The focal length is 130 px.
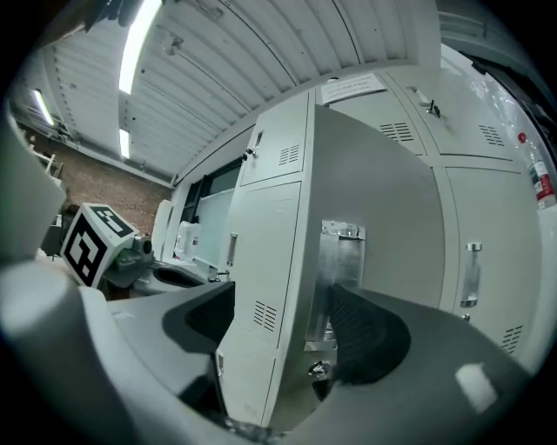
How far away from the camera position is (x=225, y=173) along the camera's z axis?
2.459 meters

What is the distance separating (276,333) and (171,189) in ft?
16.619

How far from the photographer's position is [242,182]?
471 millimetres

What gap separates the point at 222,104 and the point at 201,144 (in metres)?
1.144

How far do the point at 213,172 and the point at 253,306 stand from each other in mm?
3013

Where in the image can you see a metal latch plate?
[340, 260]

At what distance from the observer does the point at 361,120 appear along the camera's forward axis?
0.258 m

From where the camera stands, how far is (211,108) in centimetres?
138.3

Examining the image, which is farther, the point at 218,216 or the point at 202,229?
the point at 202,229

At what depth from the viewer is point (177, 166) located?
2998 mm

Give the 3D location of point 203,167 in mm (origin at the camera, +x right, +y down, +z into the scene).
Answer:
(-1725, -1184, 2561)

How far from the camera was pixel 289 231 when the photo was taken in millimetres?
302

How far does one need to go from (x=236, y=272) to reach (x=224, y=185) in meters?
2.308

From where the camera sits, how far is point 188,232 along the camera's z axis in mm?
1336

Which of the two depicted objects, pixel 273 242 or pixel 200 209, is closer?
pixel 273 242

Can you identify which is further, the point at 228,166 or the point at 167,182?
the point at 167,182

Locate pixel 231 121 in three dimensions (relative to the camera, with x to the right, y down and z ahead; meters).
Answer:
(-0.750, -1.500, 1.637)

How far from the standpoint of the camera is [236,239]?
0.405 meters
